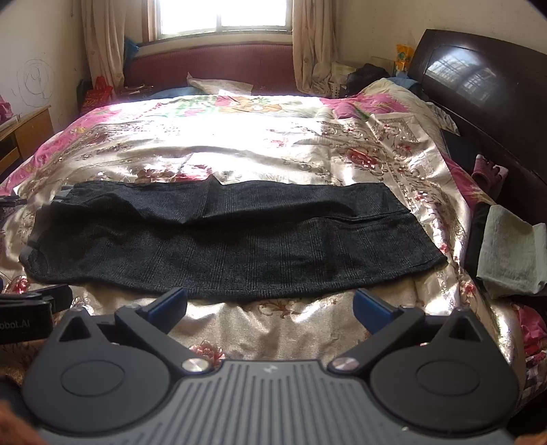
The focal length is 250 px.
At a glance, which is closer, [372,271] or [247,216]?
[372,271]

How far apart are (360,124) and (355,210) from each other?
0.480 m

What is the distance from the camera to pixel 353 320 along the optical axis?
1.073ft

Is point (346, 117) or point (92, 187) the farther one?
point (346, 117)

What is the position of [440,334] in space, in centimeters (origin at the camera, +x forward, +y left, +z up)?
(6.2, -5.3, -3.2)

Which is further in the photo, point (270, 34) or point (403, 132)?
point (270, 34)

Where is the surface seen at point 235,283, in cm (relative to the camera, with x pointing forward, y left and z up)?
(37.1, 5.2, -7.8)

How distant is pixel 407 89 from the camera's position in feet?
3.012

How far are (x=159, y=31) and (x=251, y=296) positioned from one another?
2.717 m

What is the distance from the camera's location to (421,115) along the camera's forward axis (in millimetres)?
754

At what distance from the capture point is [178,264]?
387mm

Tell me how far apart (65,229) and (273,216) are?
0.428 metres

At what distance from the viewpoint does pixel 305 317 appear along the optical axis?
333mm

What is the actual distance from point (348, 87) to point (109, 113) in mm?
1451

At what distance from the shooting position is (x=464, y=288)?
347 millimetres

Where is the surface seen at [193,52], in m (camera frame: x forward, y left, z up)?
(1.770, 0.678, 1.569)

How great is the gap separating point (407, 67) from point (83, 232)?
182.6 cm

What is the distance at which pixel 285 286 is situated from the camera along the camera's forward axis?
0.372 m

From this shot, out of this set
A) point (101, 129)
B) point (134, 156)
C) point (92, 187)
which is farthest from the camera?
point (101, 129)

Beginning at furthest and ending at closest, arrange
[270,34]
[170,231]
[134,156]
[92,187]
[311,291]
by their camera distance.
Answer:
[270,34]
[134,156]
[92,187]
[170,231]
[311,291]

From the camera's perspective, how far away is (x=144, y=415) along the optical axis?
37mm

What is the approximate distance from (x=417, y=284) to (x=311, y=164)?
0.422 metres

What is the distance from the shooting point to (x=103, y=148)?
0.687 meters
